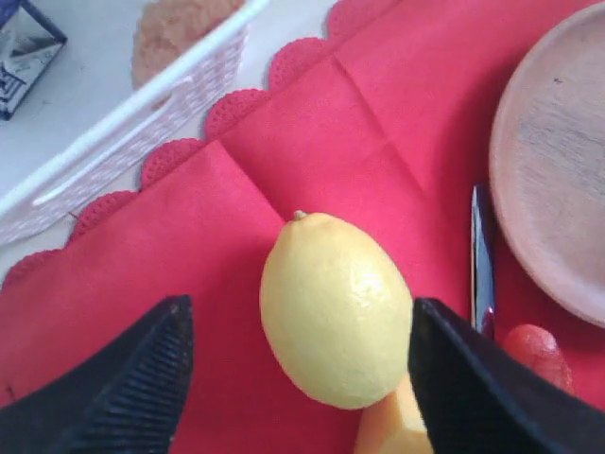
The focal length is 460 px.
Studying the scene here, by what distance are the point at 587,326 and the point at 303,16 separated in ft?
0.631

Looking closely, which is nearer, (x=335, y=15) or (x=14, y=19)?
(x=14, y=19)

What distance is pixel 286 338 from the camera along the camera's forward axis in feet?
0.539

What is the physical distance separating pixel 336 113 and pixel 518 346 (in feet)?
0.402

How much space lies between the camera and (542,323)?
0.706ft

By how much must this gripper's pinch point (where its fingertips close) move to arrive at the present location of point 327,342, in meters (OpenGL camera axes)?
(0.007, -0.014, -0.035)

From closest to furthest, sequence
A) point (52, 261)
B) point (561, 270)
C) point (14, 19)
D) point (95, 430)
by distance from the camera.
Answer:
point (95, 430) → point (14, 19) → point (52, 261) → point (561, 270)

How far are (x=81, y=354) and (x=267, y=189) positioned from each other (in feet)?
0.327

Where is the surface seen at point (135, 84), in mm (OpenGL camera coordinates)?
(-56, 41, -160)

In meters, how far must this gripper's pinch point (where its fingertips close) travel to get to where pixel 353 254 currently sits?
0.048

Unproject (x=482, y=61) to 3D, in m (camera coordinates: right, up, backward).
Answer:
(0.082, 0.065, -0.212)

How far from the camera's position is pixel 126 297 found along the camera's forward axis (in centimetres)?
19.0

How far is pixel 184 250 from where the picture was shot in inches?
7.61

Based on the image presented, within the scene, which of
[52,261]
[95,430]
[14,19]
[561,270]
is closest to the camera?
[95,430]

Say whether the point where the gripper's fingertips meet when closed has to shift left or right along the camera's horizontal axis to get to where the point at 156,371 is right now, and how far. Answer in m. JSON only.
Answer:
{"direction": "left", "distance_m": 0.030}

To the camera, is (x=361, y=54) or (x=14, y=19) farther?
(x=361, y=54)

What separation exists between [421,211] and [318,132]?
0.192 ft

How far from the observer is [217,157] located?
0.631ft

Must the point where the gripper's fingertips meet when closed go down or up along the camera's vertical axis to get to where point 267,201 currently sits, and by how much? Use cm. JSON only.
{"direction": "up", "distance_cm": 3.4}

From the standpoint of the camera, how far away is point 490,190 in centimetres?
21.2

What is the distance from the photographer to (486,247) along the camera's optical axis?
0.212 meters

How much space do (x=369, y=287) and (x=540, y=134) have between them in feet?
0.376

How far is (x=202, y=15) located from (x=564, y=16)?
0.170 meters

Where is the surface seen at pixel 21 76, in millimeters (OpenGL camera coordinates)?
(-108, 50, -181)

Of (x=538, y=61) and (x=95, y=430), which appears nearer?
(x=95, y=430)

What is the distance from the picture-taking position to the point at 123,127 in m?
0.121

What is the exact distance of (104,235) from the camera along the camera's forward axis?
0.185 meters
